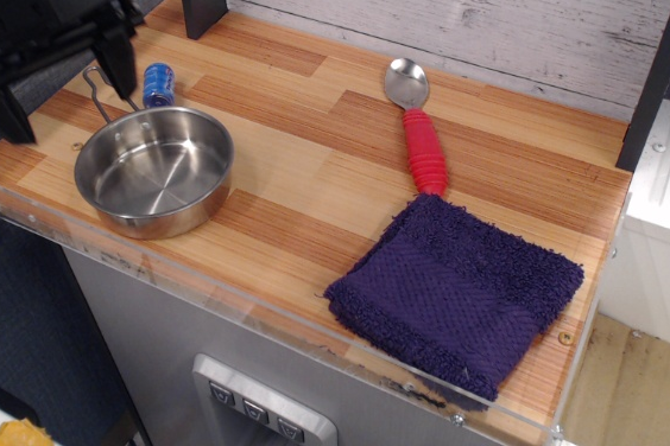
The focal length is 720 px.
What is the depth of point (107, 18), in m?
0.34
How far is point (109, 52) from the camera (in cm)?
34.9
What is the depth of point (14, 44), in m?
0.32
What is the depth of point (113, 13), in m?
0.34
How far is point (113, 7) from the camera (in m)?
0.34
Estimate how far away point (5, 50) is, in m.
0.32
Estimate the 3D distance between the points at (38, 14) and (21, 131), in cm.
7.0
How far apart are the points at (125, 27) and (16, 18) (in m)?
0.06
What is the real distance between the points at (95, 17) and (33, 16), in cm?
3.3
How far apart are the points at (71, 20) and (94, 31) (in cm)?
1.9
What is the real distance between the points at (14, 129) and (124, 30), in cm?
7.4
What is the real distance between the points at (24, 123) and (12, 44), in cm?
5.8
